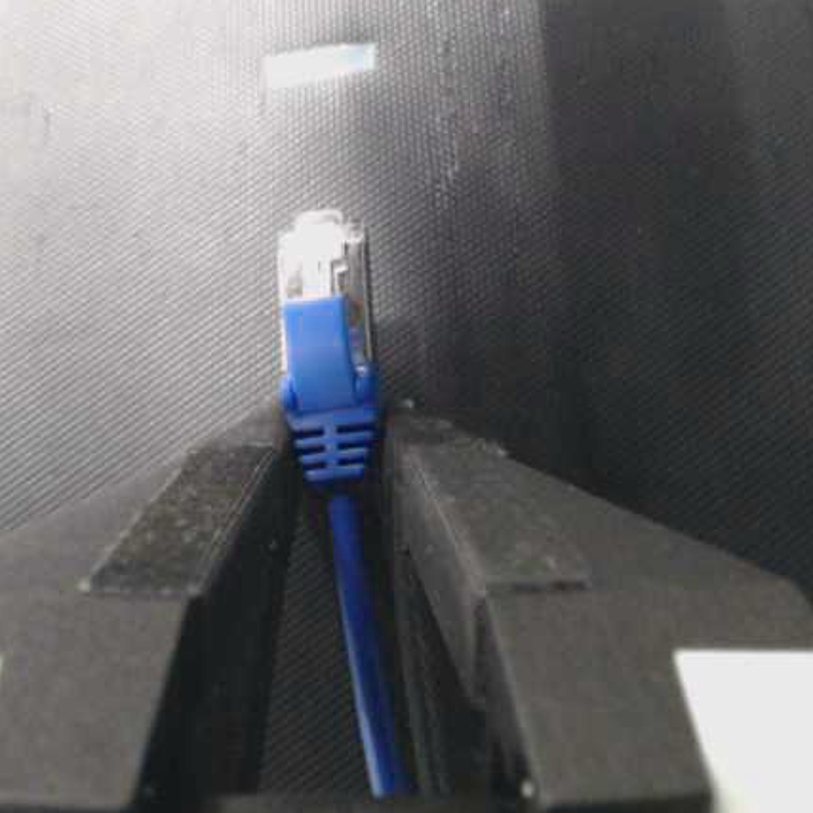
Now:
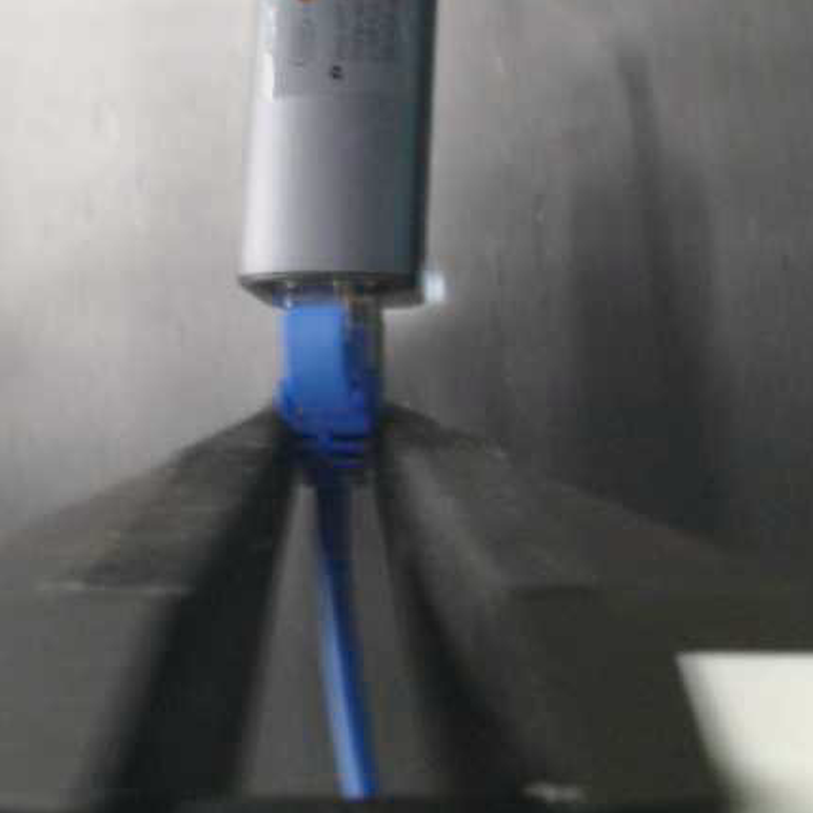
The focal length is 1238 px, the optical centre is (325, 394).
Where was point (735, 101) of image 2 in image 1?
out of view
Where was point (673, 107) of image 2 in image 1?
out of view
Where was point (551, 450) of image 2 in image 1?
[522, 249]
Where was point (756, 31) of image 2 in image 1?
out of view
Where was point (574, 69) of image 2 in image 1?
out of view
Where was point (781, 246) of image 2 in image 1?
out of view
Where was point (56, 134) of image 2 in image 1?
out of view
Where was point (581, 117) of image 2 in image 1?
out of view
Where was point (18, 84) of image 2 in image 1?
out of view
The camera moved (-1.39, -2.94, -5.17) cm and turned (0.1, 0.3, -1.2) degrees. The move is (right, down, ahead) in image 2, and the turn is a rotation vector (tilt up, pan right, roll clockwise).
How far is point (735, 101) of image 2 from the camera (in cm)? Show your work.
Match in image 1: out of view, so can't triangulate
Depth by eye: about 24.1 cm
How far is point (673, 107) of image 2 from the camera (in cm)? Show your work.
Match in image 1: out of view, so can't triangulate
Depth by eye: about 24.2 cm
